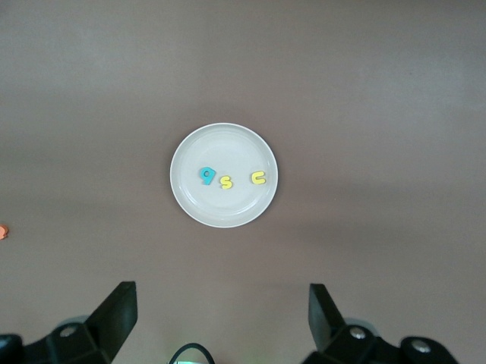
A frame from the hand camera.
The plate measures 7.8 in across.
